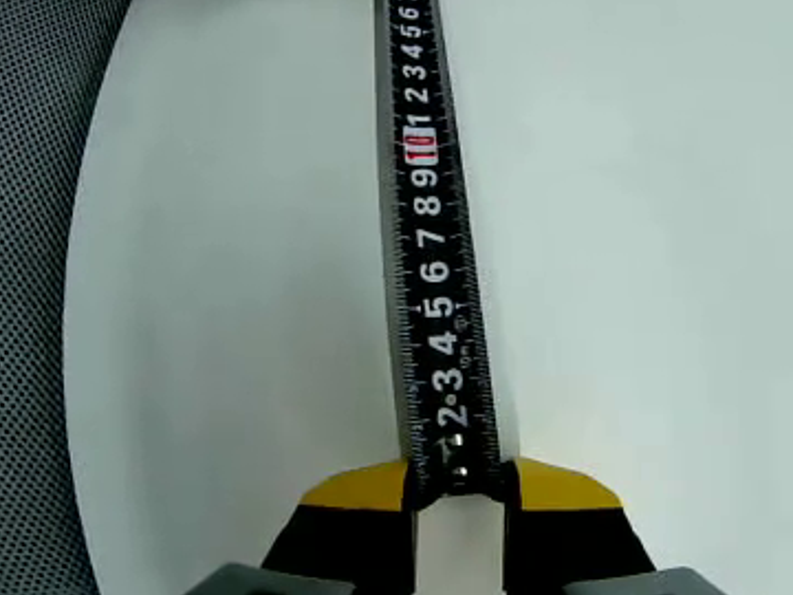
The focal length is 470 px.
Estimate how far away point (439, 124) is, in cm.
14.1
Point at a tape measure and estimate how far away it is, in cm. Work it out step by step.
Location: (435, 291)
Opposite edges: (385, 214), (466, 203)
Size in pixels = √((466 - 385)² + (214 - 203)²) = 82 px
Real size ≈ 2.3 cm
Depth = focal length × real size / size in pixels = 470 × 2.3 / 82 = 13.2 cm
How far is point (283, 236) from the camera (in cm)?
14.7
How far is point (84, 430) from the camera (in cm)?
12.4
